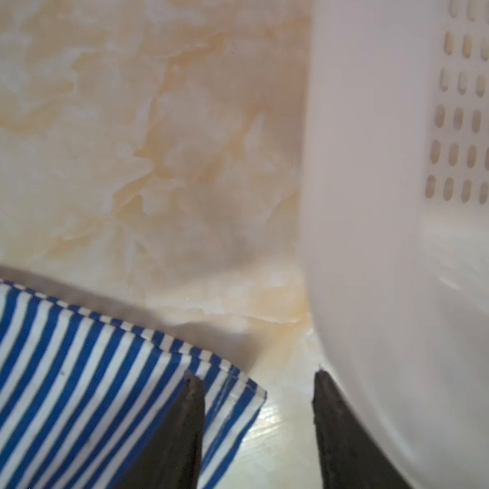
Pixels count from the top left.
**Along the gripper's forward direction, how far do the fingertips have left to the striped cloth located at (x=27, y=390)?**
Approximately 2.0 centimeters

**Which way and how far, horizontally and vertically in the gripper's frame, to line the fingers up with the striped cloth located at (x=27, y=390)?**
10.8 centimeters left, 2.8 centimeters down

